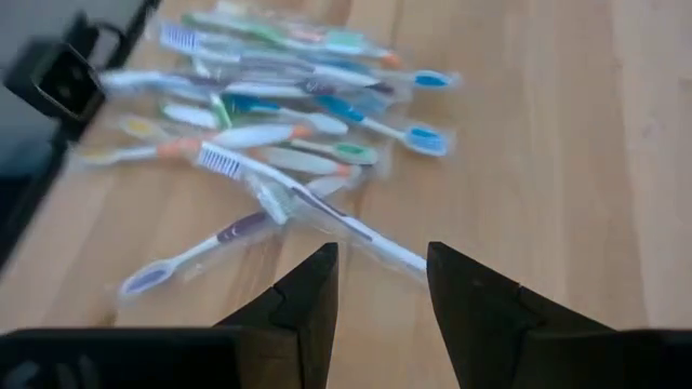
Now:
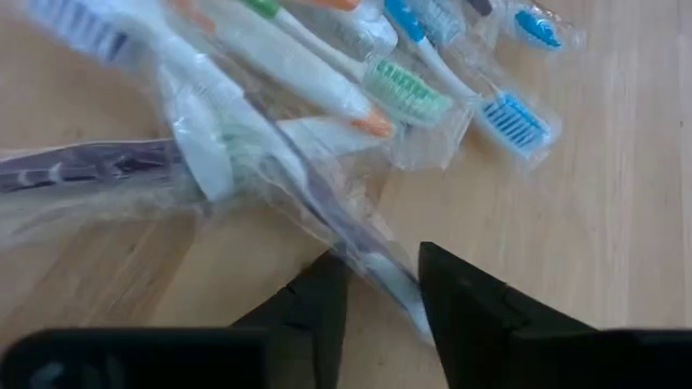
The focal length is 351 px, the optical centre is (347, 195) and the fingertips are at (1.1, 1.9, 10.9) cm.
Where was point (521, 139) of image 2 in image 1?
[434, 147]
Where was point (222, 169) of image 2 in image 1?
[284, 214]
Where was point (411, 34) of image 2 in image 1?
[356, 119]
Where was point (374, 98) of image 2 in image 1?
[342, 160]
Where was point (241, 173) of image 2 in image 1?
[288, 211]
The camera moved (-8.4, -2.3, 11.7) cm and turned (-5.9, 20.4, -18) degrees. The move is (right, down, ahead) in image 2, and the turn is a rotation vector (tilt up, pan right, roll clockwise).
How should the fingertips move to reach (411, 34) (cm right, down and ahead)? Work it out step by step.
In image 1: (356, 119)
Lens distortion: small
With the camera's turn undone = (356, 119) rotated by (5.9, -20.4, 18) degrees = (259, 63)
Parallax in x = 259 - 411 = -152 px
Pixels from centre = 259 - 347 = -88 px
Depth = (focal length × move right - pixels from centre × move ahead) / parallax = (351 × (-8.4) - (-88) × 11.7) / (-152) = (-2948.4 - (-1029.6)) / (-152) = -1918.8 / (-152) = 12.6 cm
Right of the camera = (x - centre x) × depth / focal length = (411 - 347) × 12.6 / 351 = 2.3 cm
Down from the camera = (y - centre y) × depth / focal length = (34 - 195) × 12.6 / 351 = -5.8 cm
From the fingertips = (right, down, depth) - fingertips = (2.3, -5.8, 12.6) - (1.1, 1.9, 10.9) = (1.2, -7.7, 1.7) cm
Is that point where the fingertips would close? no
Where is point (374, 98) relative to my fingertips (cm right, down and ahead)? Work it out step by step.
In image 1: (342, 160)
Lens distortion: small
With the camera's turn undone = (342, 160) rotated by (5.9, -20.4, 18) degrees = (230, 99)
Parallax in x = 230 - 374 = -144 px
Pixels from centre = 230 - 347 = -117 px
Depth = (focal length × move right - pixels from centre × move ahead) / parallax = (351 × (-8.4) - (-117) × 11.7) / (-144) = (-2948.4 - (-1368.9)) / (-144) = -1579.5 / (-144) = 11.0 cm
Right of the camera = (x - centre x) × depth / focal length = (374 - 347) × 11.0 / 351 = 0.8 cm
Down from the camera = (y - centre y) × depth / focal length = (98 - 195) × 11.0 / 351 = -3.0 cm
From the fingertips = (right, down, depth) - fingertips = (0.8, -3.0, 11.0) - (1.1, 1.9, 10.9) = (-0.3, -4.9, 0.1) cm
Is that point where the fingertips would close? no
